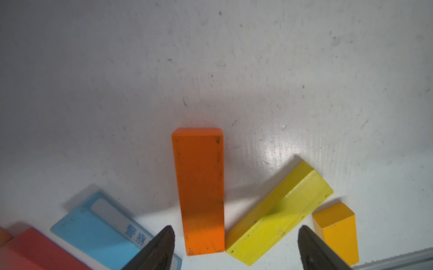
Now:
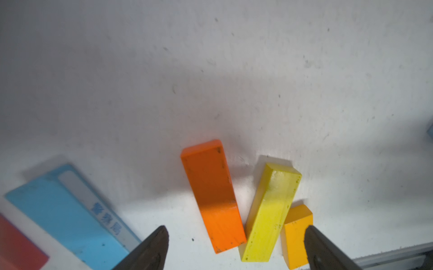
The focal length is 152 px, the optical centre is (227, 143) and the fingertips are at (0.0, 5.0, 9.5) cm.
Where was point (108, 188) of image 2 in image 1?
[137, 210]
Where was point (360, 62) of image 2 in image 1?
[407, 23]
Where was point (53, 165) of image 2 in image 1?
[86, 195]
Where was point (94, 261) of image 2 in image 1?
out of view
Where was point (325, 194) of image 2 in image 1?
[367, 189]
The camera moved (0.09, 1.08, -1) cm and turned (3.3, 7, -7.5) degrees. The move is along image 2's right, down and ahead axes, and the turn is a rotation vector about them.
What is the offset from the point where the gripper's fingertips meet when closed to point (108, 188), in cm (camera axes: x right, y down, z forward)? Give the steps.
Match in image 1: (137, 210)
Lens distortion: small, but non-square pixels can throw off triangulation
Estimated depth ≈ 11.1 cm
Right of the camera ≈ -8.8 cm
Down from the camera ≈ 3.1 cm
Offset = (right, down, depth) - fingertips = (-8.8, 3.1, 11.1) - (0.0, 5.0, 9.5) = (-8.8, -1.9, 1.6) cm
Between the fingers? no
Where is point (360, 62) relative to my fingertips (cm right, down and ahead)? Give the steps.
Match in image 1: (407, 23)
Lens distortion: small
Without the rotation = (407, 23) rotated by (-3.3, -7, 7.5) degrees = (374, 69)
Parallax in x = 374 - 360 = 14 px
Pixels from centre = 374 - 227 = 147 px
Depth = (focal length · move right - pixels from centre · move ahead) / parallax = (152 · 0.09 - 147 · (-1)) / 14 = (13.68 - (-147)) / 14 = 160.68 / 14 = 11.5 cm
Right of the camera ≈ 10.0 cm
Down from the camera ≈ -5.8 cm
Offset = (right, down, depth) - fingertips = (10.0, -5.8, 11.5) - (0.0, 5.0, 9.5) = (10.0, -10.8, 2.0) cm
Between the fingers? no
